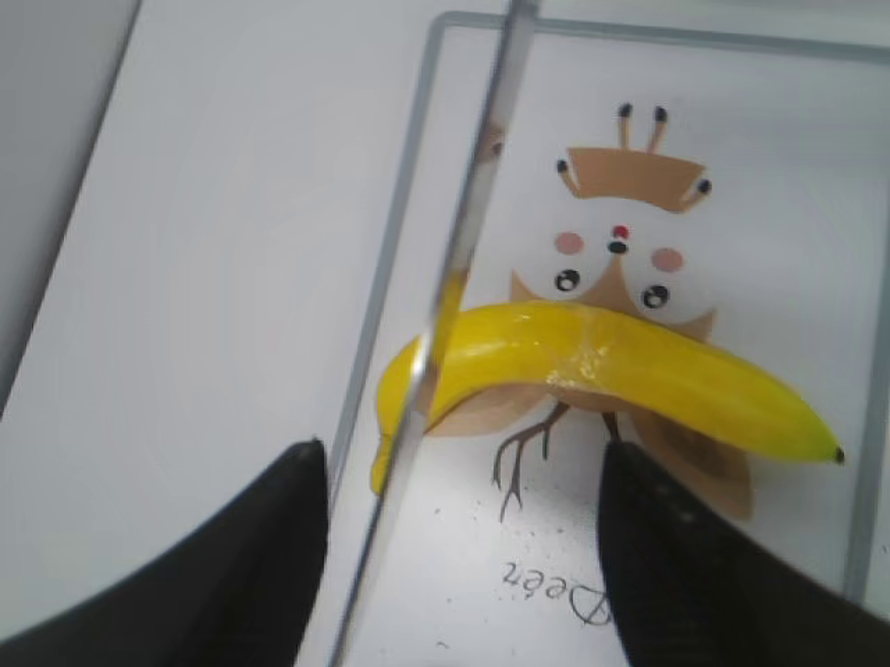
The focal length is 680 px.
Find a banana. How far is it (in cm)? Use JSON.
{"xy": [566, 346], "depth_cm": 27.2}
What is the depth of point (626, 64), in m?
0.322
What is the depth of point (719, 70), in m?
0.313
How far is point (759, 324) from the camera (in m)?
0.290
